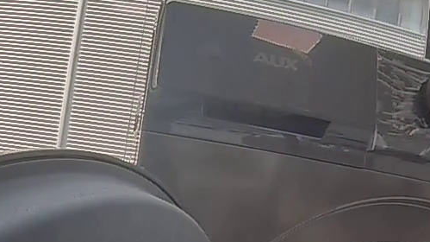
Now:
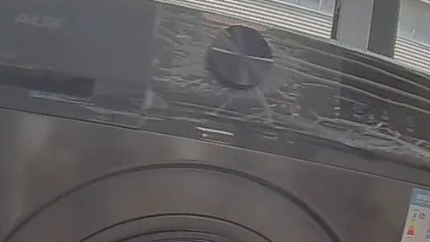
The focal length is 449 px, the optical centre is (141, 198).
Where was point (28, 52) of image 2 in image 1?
[269, 92]
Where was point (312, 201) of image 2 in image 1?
out of view
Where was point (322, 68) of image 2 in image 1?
out of view
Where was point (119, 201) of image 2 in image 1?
[338, 235]
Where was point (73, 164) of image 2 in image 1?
[303, 201]
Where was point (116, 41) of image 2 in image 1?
[346, 83]
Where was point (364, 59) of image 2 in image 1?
out of view
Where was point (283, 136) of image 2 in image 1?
out of view
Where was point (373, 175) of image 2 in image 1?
out of view
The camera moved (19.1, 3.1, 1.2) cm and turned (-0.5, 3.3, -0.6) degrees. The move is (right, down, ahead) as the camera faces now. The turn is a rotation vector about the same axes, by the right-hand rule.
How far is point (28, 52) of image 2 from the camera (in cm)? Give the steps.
Same point in image 1: (269, 92)
Lens distortion: too large to triangulate
Depth: about 37.6 cm
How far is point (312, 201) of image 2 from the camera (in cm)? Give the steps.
Same point in image 1: out of view, so can't triangulate
Depth: about 44.0 cm
